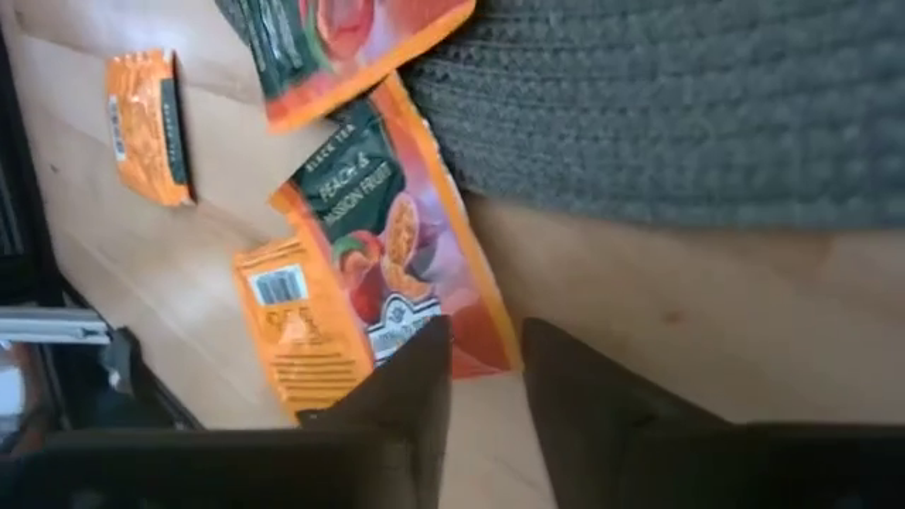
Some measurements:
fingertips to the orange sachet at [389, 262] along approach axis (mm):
22
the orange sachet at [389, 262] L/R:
left
